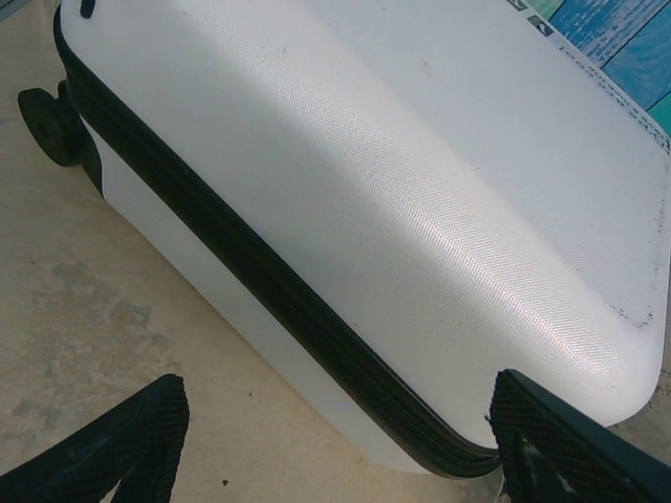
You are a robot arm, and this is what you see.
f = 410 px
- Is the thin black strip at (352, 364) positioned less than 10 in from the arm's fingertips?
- Yes
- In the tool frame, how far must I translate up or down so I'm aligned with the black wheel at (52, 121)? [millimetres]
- Up: 24 mm
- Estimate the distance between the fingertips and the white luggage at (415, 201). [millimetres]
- Approx. 92 mm
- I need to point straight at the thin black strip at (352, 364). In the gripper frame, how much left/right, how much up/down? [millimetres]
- Right: 7 mm / down: 81 mm
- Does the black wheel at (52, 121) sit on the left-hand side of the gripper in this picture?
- Yes
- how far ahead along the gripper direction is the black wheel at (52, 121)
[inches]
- Approx. 9.3 in
